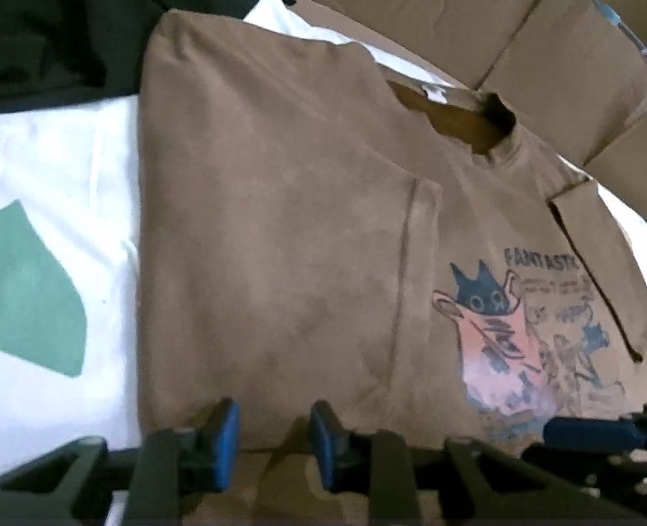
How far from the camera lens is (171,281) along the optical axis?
0.562 ft

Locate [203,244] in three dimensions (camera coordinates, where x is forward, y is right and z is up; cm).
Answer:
(18.5, -5.3, 0.9)

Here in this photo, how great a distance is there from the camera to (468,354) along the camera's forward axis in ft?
0.756

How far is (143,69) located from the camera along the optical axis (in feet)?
0.708

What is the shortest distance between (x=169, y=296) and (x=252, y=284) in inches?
1.49

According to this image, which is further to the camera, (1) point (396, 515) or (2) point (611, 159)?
(2) point (611, 159)

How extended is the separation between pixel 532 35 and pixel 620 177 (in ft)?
0.913

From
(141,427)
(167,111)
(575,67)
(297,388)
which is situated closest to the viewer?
(141,427)

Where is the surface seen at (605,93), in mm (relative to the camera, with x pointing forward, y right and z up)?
(496, 420, 258)

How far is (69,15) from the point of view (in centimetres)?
19.0

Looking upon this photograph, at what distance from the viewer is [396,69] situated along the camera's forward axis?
0.419 m

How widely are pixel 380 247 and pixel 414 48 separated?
420mm

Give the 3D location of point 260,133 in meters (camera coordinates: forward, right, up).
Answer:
(0.231, -0.034, 0.073)

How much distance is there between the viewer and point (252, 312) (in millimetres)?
180

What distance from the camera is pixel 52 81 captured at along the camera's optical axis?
0.610ft

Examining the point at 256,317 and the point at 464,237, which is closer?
the point at 256,317

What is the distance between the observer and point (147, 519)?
0.182 ft

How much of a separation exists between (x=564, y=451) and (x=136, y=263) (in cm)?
20.3

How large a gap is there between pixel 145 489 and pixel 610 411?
33.7cm

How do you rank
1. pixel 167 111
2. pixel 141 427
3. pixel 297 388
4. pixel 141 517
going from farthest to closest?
pixel 167 111 > pixel 297 388 > pixel 141 427 > pixel 141 517

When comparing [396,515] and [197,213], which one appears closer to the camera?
[396,515]

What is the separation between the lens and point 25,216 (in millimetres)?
162

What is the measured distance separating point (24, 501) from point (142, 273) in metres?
0.123
